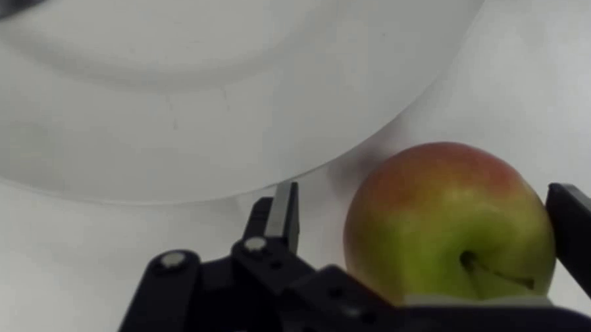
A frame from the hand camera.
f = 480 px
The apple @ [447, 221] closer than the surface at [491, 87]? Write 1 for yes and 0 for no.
1
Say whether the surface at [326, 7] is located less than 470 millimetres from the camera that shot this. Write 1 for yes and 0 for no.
1
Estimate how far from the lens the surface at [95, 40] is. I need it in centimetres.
19.1 centimetres.
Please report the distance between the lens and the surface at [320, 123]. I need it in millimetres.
193 millimetres.
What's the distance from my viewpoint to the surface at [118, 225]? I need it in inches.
7.9 inches.
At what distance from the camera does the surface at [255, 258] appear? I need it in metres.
0.116 metres.
